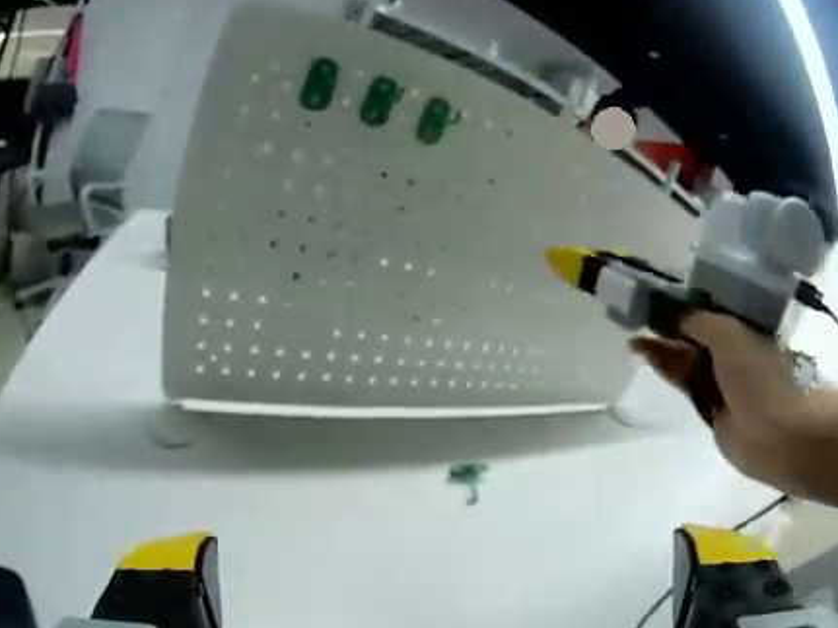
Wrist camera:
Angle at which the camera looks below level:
20°
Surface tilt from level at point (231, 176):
90°
